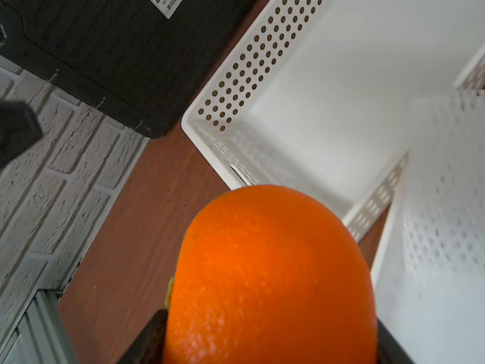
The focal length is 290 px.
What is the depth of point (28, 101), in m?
0.47
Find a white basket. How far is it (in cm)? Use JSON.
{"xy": [398, 23], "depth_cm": 35.9}
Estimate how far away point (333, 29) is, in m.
0.41
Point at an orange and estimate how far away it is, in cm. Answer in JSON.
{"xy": [271, 339], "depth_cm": 6.4}
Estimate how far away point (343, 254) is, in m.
0.07
